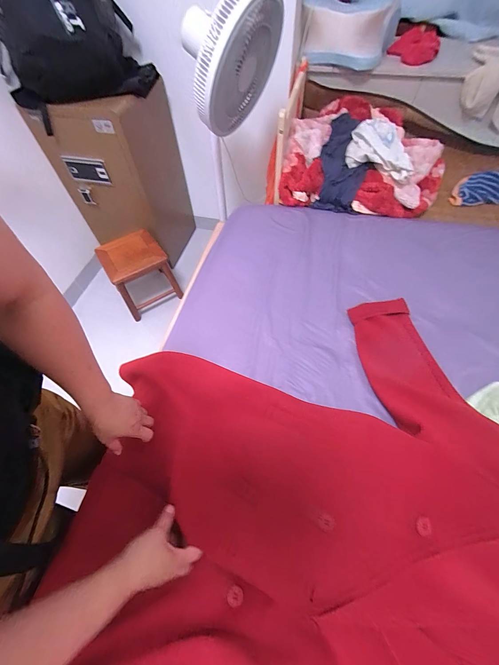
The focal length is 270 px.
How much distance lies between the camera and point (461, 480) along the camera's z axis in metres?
0.39

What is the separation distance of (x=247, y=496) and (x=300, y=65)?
1311 mm

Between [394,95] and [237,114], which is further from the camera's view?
[394,95]

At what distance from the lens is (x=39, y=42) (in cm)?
76.8

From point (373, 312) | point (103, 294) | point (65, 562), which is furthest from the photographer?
point (103, 294)

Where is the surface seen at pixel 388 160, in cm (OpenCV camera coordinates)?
(40.7, -50.5, 79.1)

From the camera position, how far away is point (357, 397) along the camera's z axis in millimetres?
569

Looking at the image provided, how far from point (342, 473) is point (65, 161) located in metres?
1.36

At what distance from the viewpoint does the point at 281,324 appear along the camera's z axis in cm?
65.7

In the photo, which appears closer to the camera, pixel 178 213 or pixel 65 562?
pixel 65 562

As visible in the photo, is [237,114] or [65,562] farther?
[237,114]

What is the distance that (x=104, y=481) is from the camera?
0.51 metres

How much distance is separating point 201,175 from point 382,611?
147.0 centimetres

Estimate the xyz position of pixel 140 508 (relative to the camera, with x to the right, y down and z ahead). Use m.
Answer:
(-0.191, 0.309, 0.473)

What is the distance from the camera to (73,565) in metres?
0.42

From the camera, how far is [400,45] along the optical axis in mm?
916

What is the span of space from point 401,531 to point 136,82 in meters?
1.31

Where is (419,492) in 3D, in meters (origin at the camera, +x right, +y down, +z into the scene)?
(0.249, 0.235, 0.397)

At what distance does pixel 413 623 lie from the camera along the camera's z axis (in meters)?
0.33

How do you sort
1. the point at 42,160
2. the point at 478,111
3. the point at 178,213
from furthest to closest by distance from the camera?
the point at 178,213 > the point at 42,160 > the point at 478,111

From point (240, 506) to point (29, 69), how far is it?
132.6 cm

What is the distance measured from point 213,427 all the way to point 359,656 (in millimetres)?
355

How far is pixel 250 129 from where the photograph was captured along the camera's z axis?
98.3cm
